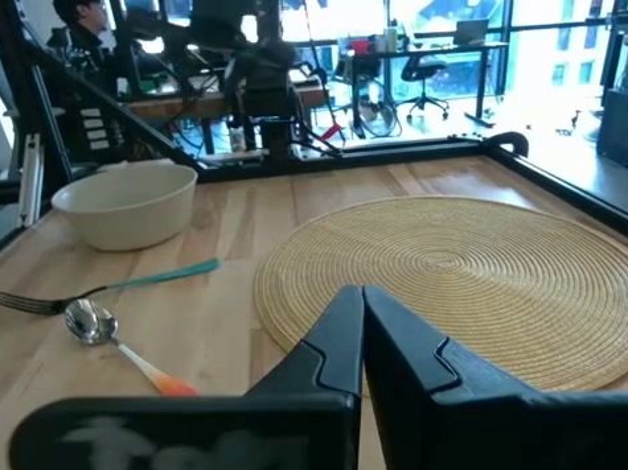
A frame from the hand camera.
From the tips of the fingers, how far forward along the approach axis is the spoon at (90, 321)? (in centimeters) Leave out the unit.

21.9

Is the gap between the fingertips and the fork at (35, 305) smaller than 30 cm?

No.

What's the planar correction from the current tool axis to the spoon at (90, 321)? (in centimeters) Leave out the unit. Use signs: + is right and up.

-21.6, -14.0

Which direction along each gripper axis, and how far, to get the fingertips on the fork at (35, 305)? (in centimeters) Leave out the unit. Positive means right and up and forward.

-30.0, -15.4, 26.9

